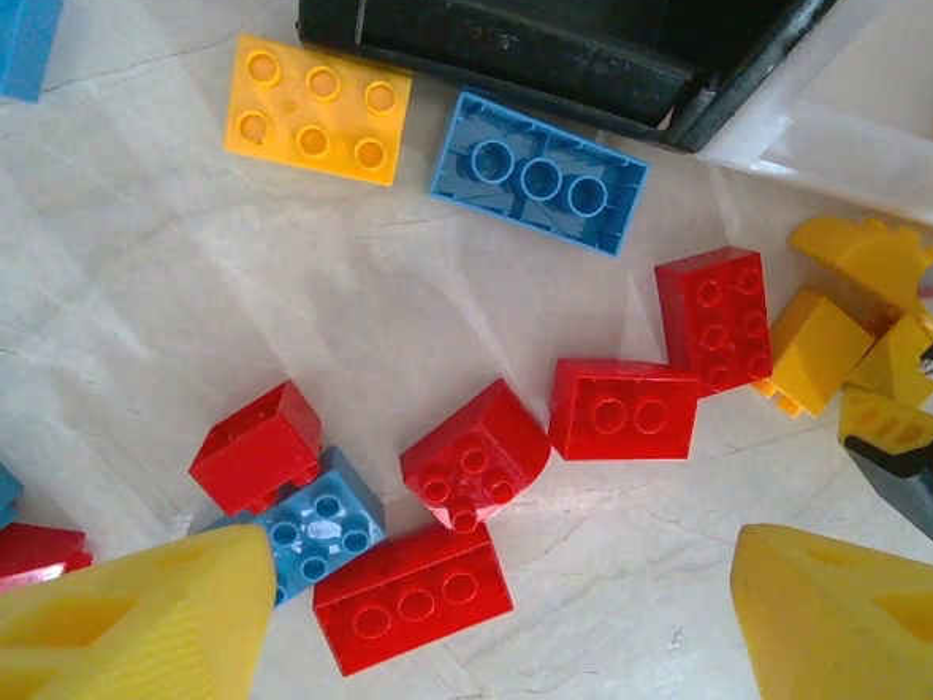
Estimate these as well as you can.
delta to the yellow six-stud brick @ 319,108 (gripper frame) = 0.051 meters to the left, 0.050 meters up, 0.114 meters forward
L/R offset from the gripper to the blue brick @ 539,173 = 0.013 meters to the right
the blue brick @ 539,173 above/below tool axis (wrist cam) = 0.029 meters up
